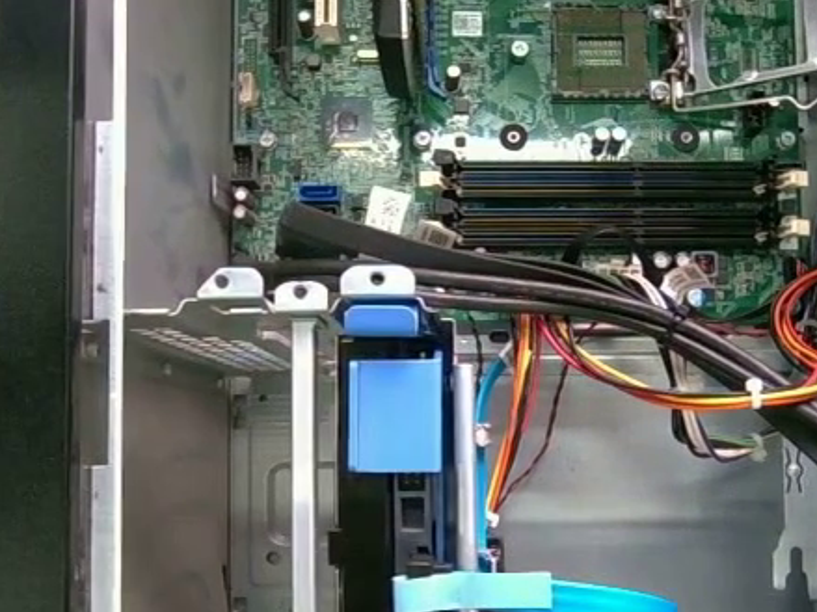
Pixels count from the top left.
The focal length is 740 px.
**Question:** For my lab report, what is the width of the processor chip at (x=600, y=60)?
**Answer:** 3.9 cm

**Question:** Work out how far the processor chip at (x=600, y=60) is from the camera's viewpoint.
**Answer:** 31.7 cm

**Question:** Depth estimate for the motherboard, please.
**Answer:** 31.6 cm

